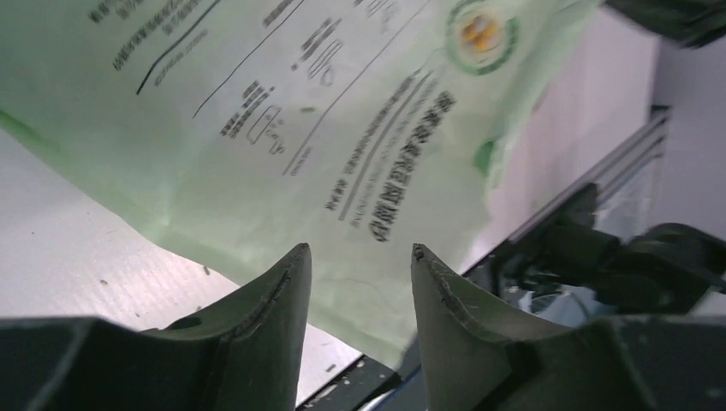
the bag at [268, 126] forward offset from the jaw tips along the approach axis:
8.1 cm
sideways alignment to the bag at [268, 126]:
5.1 cm to the left
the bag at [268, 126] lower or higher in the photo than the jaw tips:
higher
